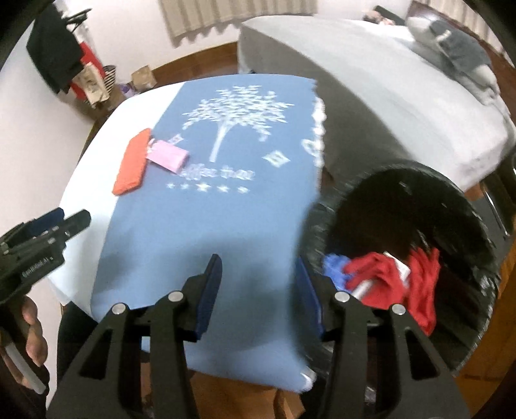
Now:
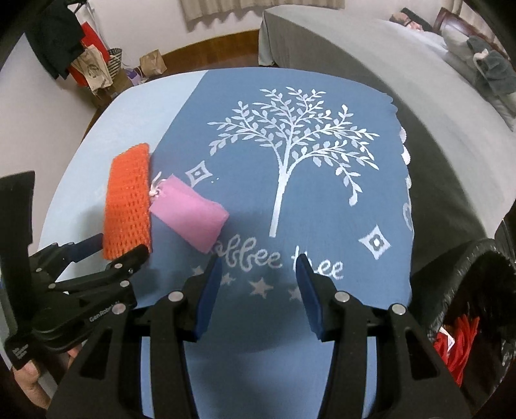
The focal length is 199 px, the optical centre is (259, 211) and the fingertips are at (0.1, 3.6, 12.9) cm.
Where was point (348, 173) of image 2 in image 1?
[262, 127]
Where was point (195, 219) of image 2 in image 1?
[172, 157]
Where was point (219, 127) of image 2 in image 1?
[189, 115]
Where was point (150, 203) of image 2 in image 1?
[147, 156]
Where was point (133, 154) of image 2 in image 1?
[141, 135]
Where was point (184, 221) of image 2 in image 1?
[165, 160]
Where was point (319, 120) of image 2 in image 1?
[251, 102]
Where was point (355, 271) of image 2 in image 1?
[262, 175]
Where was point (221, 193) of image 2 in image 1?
[187, 146]
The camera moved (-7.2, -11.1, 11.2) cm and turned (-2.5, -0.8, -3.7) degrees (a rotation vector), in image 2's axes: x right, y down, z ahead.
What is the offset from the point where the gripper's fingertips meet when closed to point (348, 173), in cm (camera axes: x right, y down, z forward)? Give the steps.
Match in image 1: (262, 127)
Lens distortion: too large to triangulate
Depth by eye ≈ 18.7 cm
Right of the camera ≈ 9.2 cm
Down from the camera ≈ -3.9 cm
From the fingertips = (right, down, depth) − fingertips = (9.2, -3.9, 18.7) − (0.1, 3.6, 12.9) = (9.1, -7.5, 5.8) cm
Is that point where the fingertips would close? no
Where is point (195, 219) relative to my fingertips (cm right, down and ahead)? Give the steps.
Match in image 1: (172, 157)
Lens distortion: too large to triangulate
Depth by eye ≈ 16.3 cm
Right of the camera ≈ -5.4 cm
Down from the camera ≈ 0.6 cm
From the fingertips = (right, down, depth) − fingertips = (-5.4, 0.6, 16.3) − (0.1, 3.6, 12.9) = (-5.5, -3.0, 3.4) cm
Is that point where the fingertips would close? no
